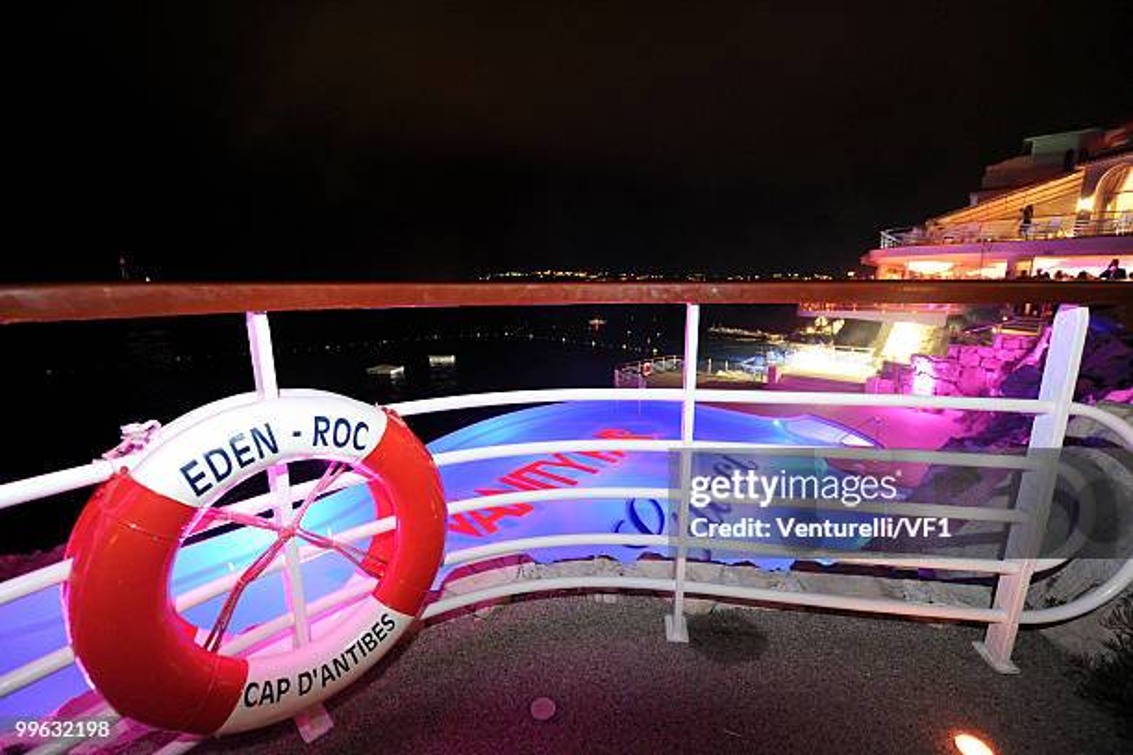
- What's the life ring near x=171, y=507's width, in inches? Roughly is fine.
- 31in
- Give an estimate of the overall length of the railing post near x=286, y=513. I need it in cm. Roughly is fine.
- 92cm
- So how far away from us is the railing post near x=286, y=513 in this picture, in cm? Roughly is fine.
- 134cm
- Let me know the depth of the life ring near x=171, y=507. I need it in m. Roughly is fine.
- 1.14m
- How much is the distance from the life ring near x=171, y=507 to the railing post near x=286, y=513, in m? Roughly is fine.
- 0.24m
